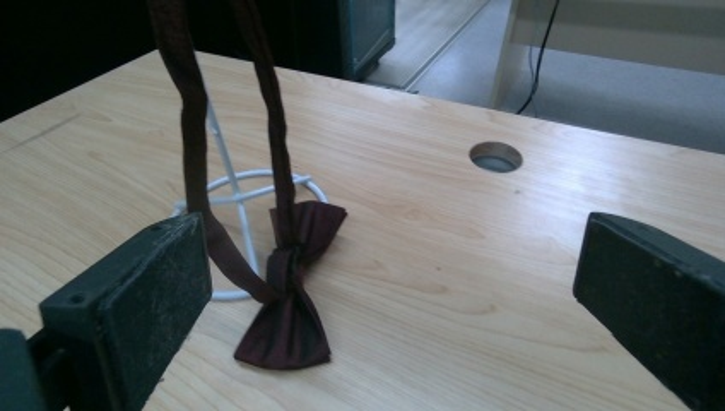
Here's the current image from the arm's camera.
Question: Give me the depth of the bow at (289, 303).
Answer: 235mm

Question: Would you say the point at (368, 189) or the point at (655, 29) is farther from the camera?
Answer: the point at (655, 29)

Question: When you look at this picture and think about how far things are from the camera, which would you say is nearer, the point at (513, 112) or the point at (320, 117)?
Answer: the point at (320, 117)

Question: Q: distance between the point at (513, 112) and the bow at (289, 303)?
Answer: 1551mm

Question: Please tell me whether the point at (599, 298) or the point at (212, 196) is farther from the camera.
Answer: the point at (212, 196)

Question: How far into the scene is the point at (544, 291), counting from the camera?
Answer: 249mm

